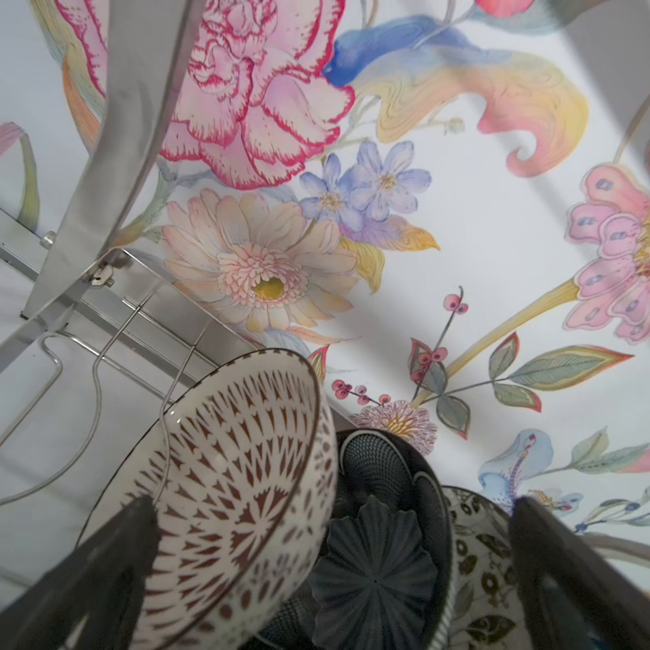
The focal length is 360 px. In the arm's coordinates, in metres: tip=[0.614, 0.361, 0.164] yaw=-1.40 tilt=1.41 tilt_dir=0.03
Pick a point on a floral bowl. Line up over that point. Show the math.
Floral bowl: pixel (244, 502)
Going straight down, the gripper lands at: (287, 535)
Gap right in the image: about 0.023 m, ignoring height (the point only appears left of the landing spot because of the viewpoint)
Gap up in the image: about 0.040 m
Image right, in the arm's axes = (cos(yaw), sin(yaw)) = (cos(-1.40), sin(-1.40)) = (0.170, -0.985)
Image up, in the arm's axes = (-sin(yaw), cos(yaw)) = (0.985, 0.170)
Move = gap right * image right + gap up * image up = 0.023 * (0.170, -0.985) + 0.040 * (0.985, 0.170) = (0.043, -0.016) m
Target = tip + move = (0.614, 0.361) + (0.043, -0.016) = (0.657, 0.345) m
Distance to move = sqrt(0.043^2 + (-0.016)^2) = 0.046 m
Lined up to begin with (within 0.02 m)? 0.046 >= 0.02, so no
